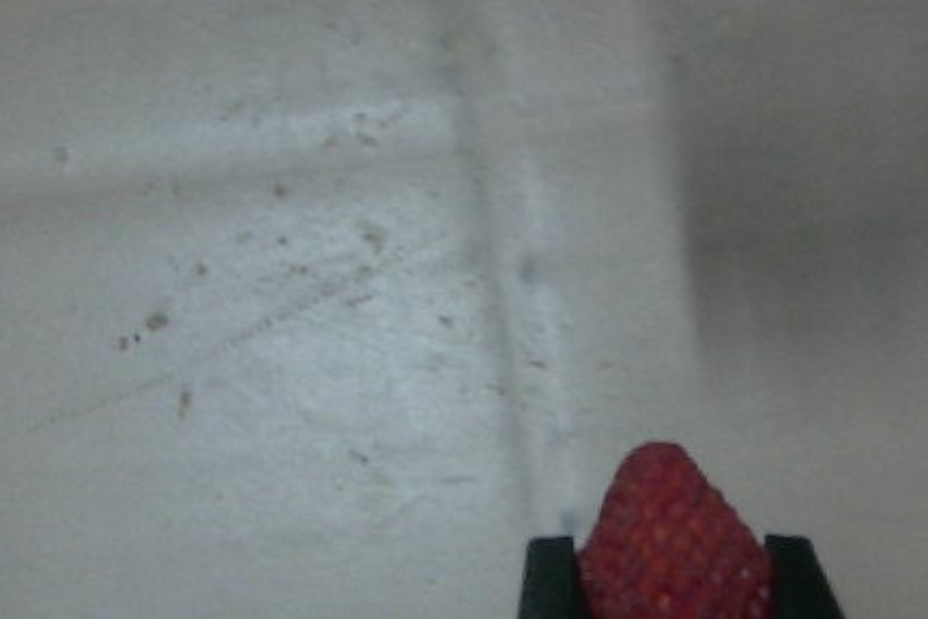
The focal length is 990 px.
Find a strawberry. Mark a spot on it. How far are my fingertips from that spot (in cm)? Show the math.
Where the fingertips would meet: pixel (671, 607), depth ≈ 16.0 cm
Strawberry: pixel (673, 568), depth ≈ 13.5 cm
Ahead = object depth − fingertip depth = 13.5 − 16.0 = -2.5 cm
Right of the fingertips ≈ -0.1 cm
Down from the fingertips ≈ -1.4 cm
Distance = √(ahead² + right² + down²) = √((-2.5)² + (-0.1)² + (-1.4)²) = 2.9 cm
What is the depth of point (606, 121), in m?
0.202
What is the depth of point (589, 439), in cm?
21.6
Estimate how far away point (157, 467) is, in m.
0.221
